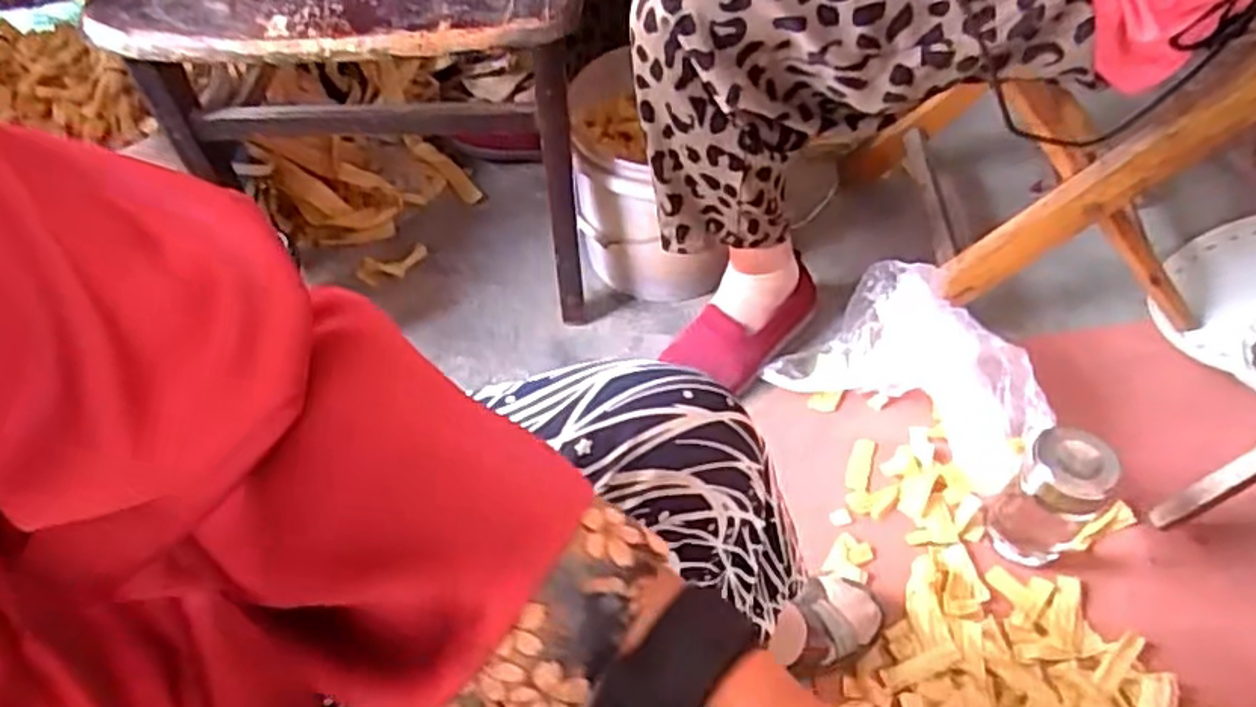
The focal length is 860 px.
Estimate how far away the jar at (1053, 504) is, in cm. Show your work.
Opposite edges: (1100, 438), (1007, 560)
Real span ≈ 14.3 cm
Apparent span = √((1100 − 1007)² + (560 − 438)²) = 153 px
Distance = focal length × real span / apparent span = 860 × 14.3 / 153 = 80.4 cm
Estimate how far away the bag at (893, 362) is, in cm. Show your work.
Opposite edges: (775, 359), (1009, 483)
Real span ≈ 27.5 cm
Apparent span = √((1009 − 775)² + (483 − 359)²) = 265 px
Distance = focal length × real span / apparent span = 860 × 27.5 / 265 = 89.2 cm
